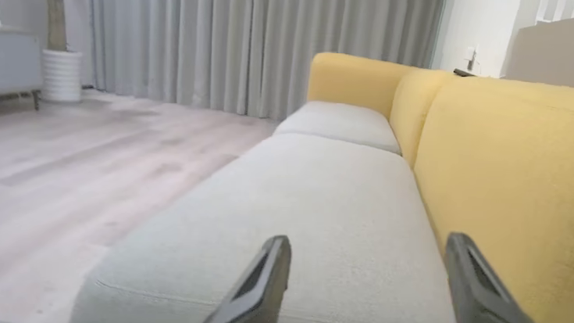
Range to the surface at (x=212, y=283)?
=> 0.53 m
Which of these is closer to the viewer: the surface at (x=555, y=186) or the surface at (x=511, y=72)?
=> the surface at (x=555, y=186)
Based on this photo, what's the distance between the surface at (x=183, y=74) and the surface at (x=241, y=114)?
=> 0.60 m
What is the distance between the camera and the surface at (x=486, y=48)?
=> 1.76 m
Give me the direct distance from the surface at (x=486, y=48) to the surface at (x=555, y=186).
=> 1.57 m
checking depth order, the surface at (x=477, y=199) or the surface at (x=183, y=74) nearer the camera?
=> the surface at (x=477, y=199)
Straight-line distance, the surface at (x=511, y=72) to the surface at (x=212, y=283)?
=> 1.44 m
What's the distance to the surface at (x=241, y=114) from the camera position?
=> 3.68 m
